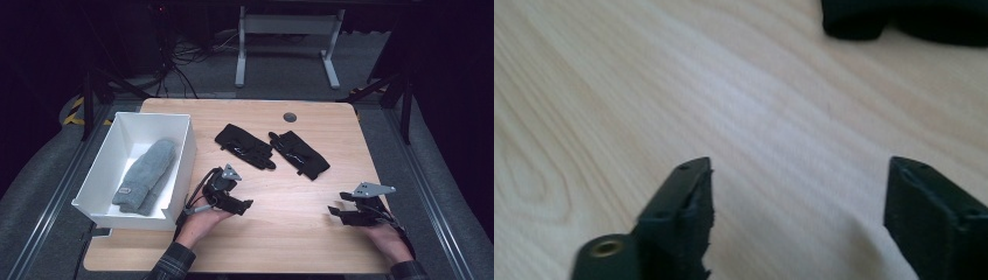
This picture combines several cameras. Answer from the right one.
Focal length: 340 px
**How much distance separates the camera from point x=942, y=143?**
0.129 m

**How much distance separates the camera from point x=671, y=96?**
0.150 m

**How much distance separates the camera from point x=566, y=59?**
0.166 m

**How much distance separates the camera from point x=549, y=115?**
0.149 m

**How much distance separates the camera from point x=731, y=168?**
0.130 m

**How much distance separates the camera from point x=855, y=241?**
0.111 m

